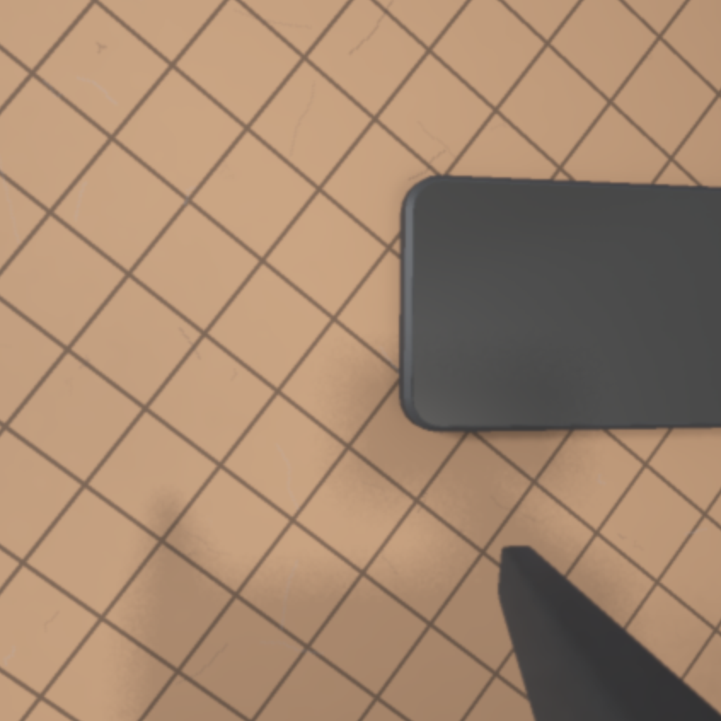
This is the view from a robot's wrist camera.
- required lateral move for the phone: right
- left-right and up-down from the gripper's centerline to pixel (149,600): left: 29 mm; down: 67 mm
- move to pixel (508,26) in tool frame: right: 70 mm; up: 76 mm; forward: 150 mm
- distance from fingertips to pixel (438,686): 139 mm
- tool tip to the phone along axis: 121 mm
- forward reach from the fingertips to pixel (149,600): 82 mm
